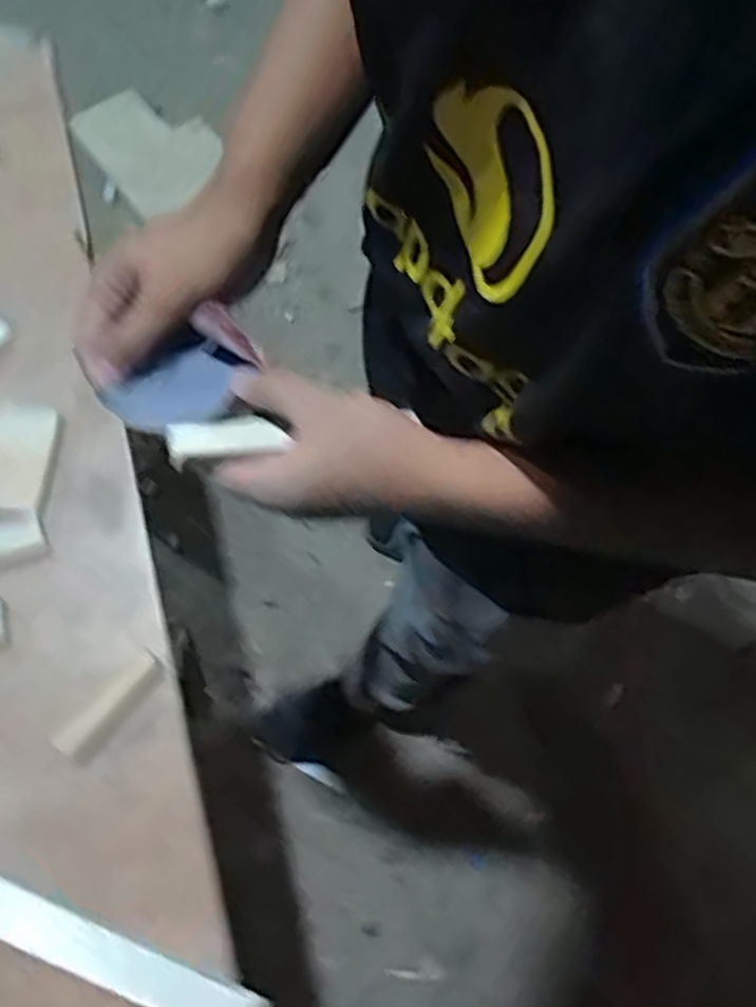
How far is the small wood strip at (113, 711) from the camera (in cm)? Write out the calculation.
Edge pixels: (62, 754), (158, 659)
Physical size: about 10.7 cm
Apparent size = sqrt((158 - 62)^2 + (754 - 659)^2) = 135 px
Focal length: about 800 px
Depth = focal length * physical size / apparent size = 800 * 10.7 / 135 = 63.4 cm
